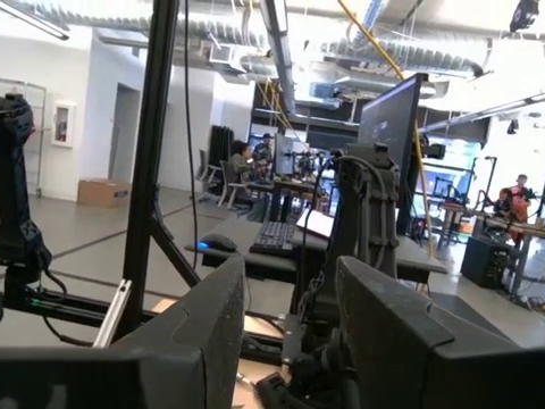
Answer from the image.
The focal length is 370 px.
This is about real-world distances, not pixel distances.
distance from pixel x=108, y=207 to pixel x=124, y=188 - 1.2 ft
est. distance pixel x=370, y=174 to pixel x=521, y=88 - 17.0 ft
viewer distance to pixel x=352, y=127 - 17.8 ft
pixel x=108, y=207 z-depth - 17.6 ft
pixel x=521, y=88 observed depth - 14.9 ft
pixel x=53, y=265 depth estimate - 9.9 ft
pixel x=124, y=188 distance from lens - 17.8 ft
pixel x=370, y=174 z distance from camera - 1.7 ft
